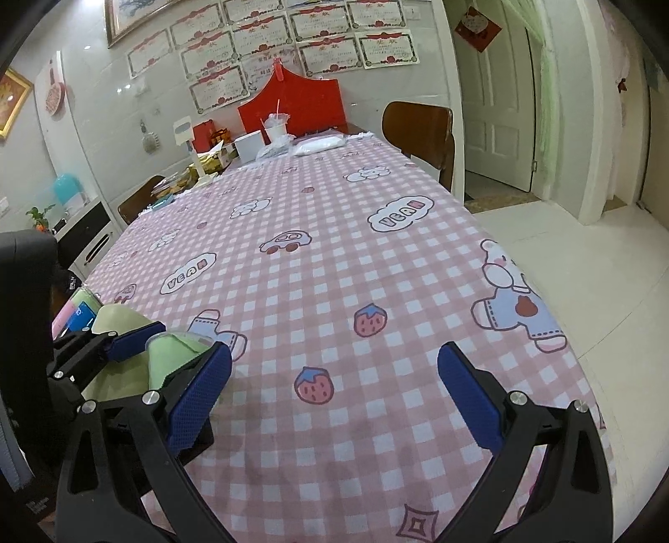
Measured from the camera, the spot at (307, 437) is fourteen centimetres away.
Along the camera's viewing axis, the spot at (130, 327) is sixteen centimetres out.
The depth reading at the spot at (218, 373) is nine centimetres.
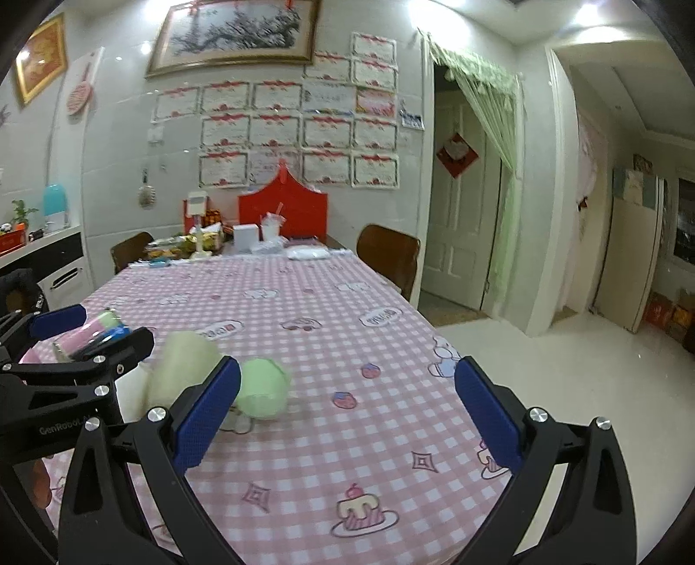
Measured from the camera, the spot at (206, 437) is seven centimetres away.
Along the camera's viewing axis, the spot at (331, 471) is twenty centimetres out.
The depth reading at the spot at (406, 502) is seventeen centimetres.
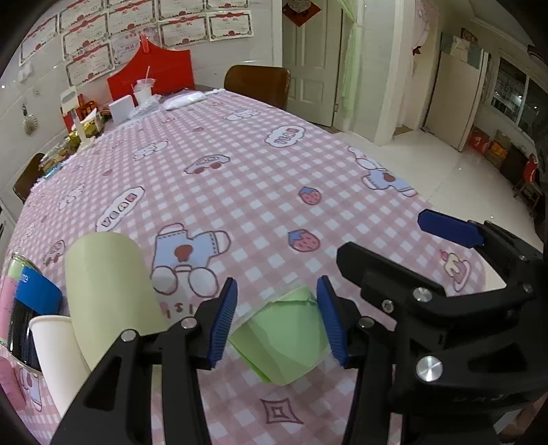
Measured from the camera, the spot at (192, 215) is twenty-three centimetres away.
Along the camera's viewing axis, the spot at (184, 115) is forty-seven centimetres out.
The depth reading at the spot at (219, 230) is twenty-one centimetres.
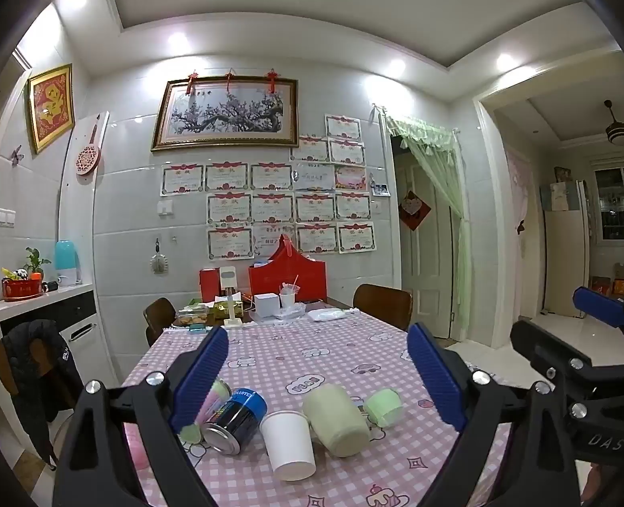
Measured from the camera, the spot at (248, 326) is ninety-two centimetres away.
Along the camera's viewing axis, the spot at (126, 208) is one hundred twenty centimetres out.
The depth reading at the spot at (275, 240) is one hundred forty-nine centimetres.
